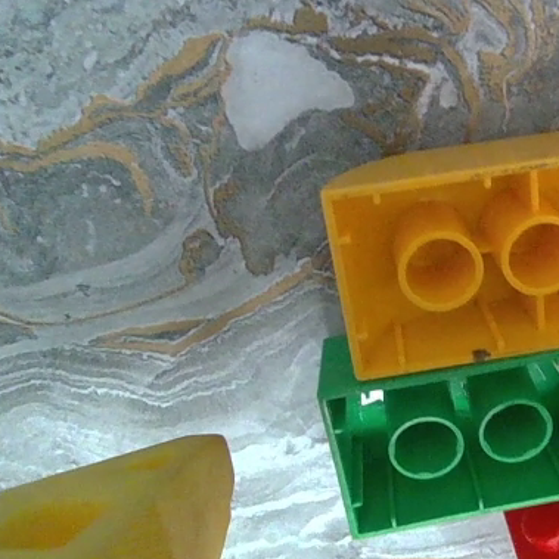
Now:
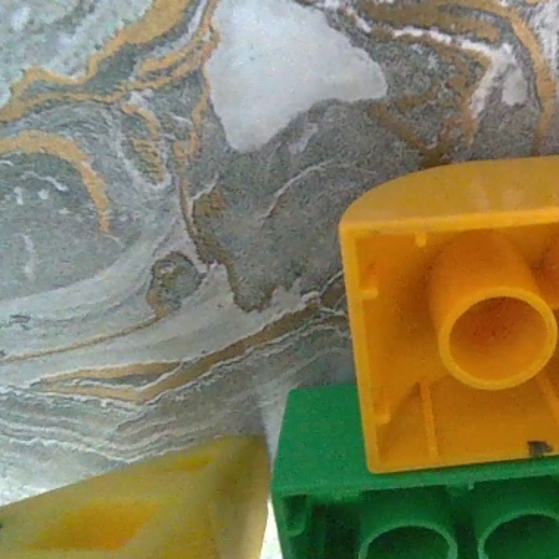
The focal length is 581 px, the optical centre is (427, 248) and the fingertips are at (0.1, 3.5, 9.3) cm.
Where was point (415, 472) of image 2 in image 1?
[391, 377]
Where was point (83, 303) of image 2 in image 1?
[130, 272]
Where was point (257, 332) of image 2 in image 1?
[264, 292]
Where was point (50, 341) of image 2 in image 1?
[105, 305]
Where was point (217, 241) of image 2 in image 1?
[232, 219]
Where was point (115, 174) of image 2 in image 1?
[156, 171]
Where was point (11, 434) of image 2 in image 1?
[72, 384]
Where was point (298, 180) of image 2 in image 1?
[292, 170]
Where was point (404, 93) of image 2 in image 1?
[367, 102]
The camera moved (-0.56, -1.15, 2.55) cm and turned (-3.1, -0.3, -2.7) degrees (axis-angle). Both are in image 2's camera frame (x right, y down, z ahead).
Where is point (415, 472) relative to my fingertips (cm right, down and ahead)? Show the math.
Match in image 1: (391, 377)
Lens distortion: small
With the camera's turn undone = (391, 377) rotated by (3.1, 0.3, 2.7) degrees = (389, 343)
Shift in y = 343 − 472 = -129 px
Pixels from centre = 343 − 248 = 95 px
Depth = (focal length × move down − pixels from centre × move ahead) ÷ shift = (581 × (-1.15) − 95 × 2.55) ÷ (-129) = (-668.15 − 242.25) ÷ (-129) = -910.4 ÷ (-129) = 7.1 cm
Right of the camera = (x − centre x) × depth ÷ focal length = (415 − 427) × 7.1 ÷ 581 = -0.1 cm
Down from the camera = (y − centre y) × depth ÷ focal length = (472 − 248) × 7.1 ÷ 581 = 2.7 cm
From the fingertips = (right, down, depth) − fingertips = (-0.1, 2.7, 7.1) − (0.1, 3.5, 9.3) = (-0.2, -0.8, -2.2) cm
Between the fingers? maybe
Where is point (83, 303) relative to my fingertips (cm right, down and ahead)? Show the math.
Match in image 1: (130, 272)
Lens distortion: small
With the camera's turn undone = (130, 272) rotated by (3.1, 0.3, 2.7) degrees = (134, 227)
Shift in y = 227 − 303 = -76 px
Pixels from centre = 227 − 248 = -21 px
Depth = (focal length × move down − pixels from centre × move ahead) ÷ shift = (581 × (-1.15) − (-21) × 2.55) ÷ (-76) = (-668.15 − (-53.55)) ÷ (-76) = -614.6 ÷ (-76) = 8.1 cm
Right of the camera = (x − centre x) × depth ÷ focal length = (83 − 427) × 8.1 ÷ 581 = -4.8 cm
Down from the camera = (y − centre y) × depth ÷ focal length = (303 − 248) × 8.1 ÷ 581 = 0.8 cm
From the fingertips = (right, down, depth) − fingertips = (-4.8, 0.8, 8.1) − (0.1, 3.5, 9.3) = (-4.9, -2.7, -1.2) cm
Between the fingers? no
